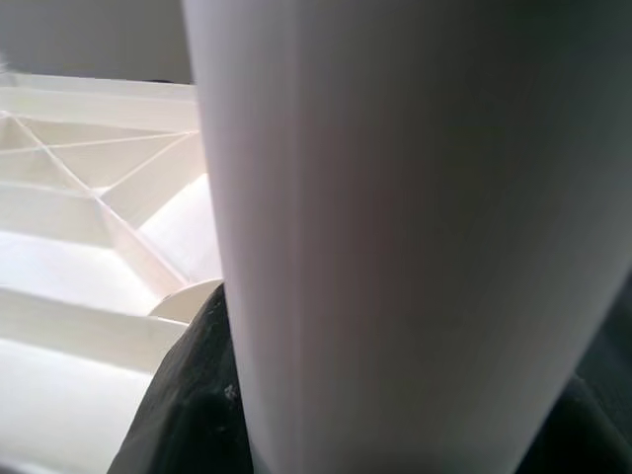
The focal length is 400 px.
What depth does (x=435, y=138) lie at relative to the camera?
4.0cm

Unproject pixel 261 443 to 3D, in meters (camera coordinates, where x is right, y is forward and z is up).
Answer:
(-0.008, 0.062, -0.033)

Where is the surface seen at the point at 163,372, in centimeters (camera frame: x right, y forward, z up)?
(-2.4, 6.3, -2.3)

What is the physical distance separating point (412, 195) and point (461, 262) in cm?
1.0

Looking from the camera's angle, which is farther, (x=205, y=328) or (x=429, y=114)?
(x=205, y=328)

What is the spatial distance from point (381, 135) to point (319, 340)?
1.13 inches

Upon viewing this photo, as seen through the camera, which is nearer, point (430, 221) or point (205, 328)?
point (430, 221)

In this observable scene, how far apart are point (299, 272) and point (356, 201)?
1.3 centimetres

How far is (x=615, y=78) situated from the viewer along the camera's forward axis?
0.040 metres

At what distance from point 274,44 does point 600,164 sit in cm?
3.8

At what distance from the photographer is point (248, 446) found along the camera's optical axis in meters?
0.062

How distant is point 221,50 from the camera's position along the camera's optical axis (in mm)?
48

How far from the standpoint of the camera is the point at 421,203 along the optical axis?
0.043 metres

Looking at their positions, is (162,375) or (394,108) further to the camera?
(162,375)

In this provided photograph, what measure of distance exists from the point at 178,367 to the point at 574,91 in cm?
6.2

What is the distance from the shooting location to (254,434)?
0.204 ft

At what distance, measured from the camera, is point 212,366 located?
0.060m

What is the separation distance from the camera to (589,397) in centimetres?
5.9

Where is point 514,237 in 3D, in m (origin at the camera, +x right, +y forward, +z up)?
(0.023, 0.046, -0.001)

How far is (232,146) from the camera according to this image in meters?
0.052

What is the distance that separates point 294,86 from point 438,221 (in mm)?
22
